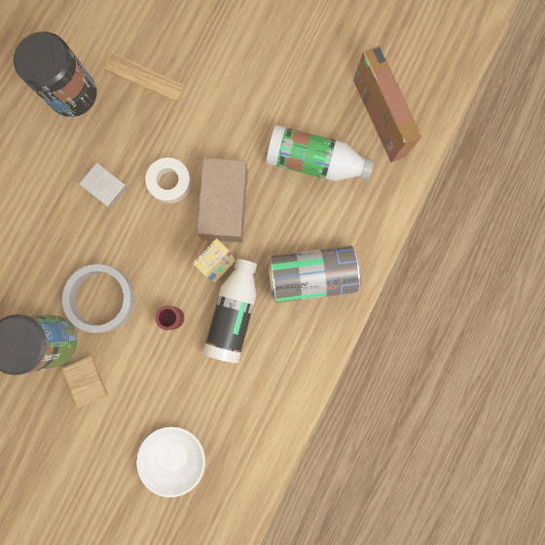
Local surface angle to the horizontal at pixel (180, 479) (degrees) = 37°
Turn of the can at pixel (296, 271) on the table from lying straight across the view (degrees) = 7°
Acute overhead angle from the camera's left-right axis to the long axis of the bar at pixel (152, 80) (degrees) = 24°
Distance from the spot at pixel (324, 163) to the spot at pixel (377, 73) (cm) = 13.5 cm
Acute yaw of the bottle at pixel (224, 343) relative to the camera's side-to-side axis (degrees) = 75°
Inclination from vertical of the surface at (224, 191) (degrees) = 90°
